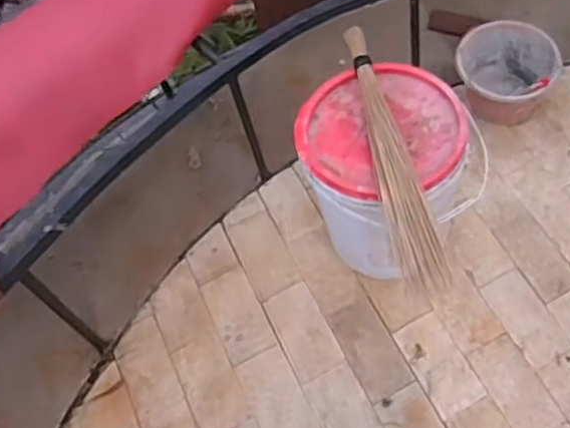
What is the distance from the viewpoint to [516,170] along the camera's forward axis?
158.2 centimetres

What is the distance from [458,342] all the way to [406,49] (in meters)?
0.687

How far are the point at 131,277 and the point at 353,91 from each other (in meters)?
0.660

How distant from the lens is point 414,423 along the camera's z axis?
1324 millimetres

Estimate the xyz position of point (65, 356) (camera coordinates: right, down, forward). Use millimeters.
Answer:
(-428, 280, 1484)

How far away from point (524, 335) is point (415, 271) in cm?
44.4

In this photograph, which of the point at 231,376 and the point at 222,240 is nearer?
the point at 231,376

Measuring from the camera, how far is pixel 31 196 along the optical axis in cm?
125.5

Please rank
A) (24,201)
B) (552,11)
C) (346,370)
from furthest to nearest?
1. (552,11)
2. (346,370)
3. (24,201)

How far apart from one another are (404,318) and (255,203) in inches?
17.81

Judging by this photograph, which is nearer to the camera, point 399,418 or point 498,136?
point 399,418

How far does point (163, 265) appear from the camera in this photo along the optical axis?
5.205ft

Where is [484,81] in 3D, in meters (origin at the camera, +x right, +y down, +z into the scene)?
(0.532, -0.354, 1.750)

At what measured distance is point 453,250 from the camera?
4.923 ft

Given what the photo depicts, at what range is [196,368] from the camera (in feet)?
4.810

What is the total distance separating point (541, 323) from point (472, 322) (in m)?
0.143

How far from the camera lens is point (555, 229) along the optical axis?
1500 mm

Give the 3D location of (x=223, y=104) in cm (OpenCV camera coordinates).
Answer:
(-15.2, -28.4, 178.7)

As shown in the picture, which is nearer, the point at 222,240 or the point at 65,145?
the point at 65,145

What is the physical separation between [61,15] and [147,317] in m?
0.637

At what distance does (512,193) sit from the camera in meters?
1.547

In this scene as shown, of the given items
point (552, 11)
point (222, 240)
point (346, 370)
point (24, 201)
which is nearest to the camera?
point (24, 201)

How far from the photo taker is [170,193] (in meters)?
1.667
